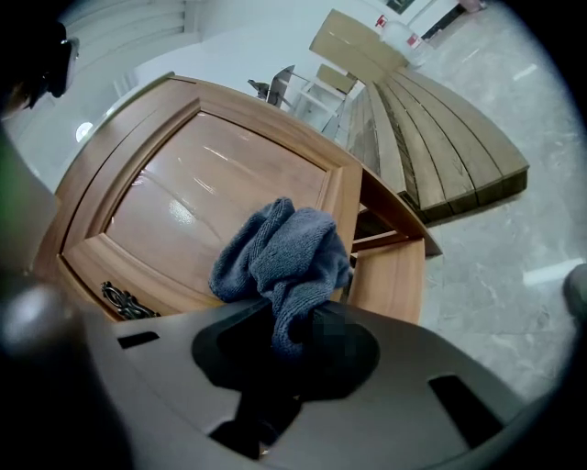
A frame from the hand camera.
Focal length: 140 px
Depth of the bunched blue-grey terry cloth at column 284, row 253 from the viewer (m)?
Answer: 0.088 m
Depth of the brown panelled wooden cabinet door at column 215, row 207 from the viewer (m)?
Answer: 0.110 m
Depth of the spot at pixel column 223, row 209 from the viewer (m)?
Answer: 0.112 m
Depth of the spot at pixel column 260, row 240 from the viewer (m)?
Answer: 0.095 m
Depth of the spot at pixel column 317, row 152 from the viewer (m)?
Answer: 0.158 m
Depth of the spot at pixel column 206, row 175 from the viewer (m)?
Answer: 0.112 m
